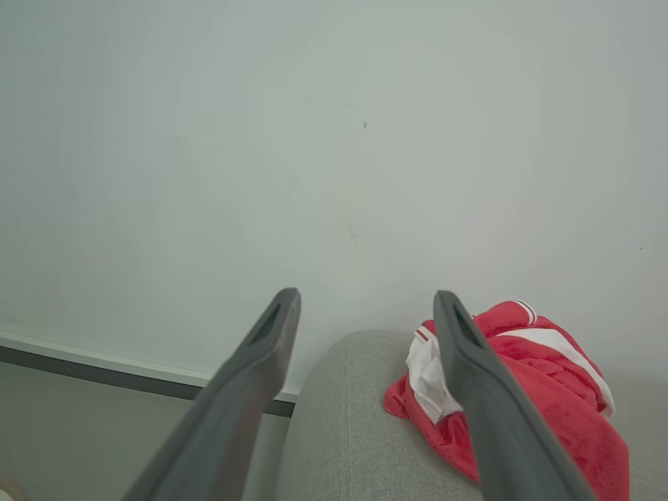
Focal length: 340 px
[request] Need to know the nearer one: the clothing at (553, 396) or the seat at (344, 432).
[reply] The clothing
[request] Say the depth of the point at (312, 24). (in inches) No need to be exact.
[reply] 19 inches
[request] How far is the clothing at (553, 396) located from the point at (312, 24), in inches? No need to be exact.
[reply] 21 inches
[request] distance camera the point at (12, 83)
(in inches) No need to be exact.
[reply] 20 inches
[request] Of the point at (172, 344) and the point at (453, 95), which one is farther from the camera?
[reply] The point at (172, 344)
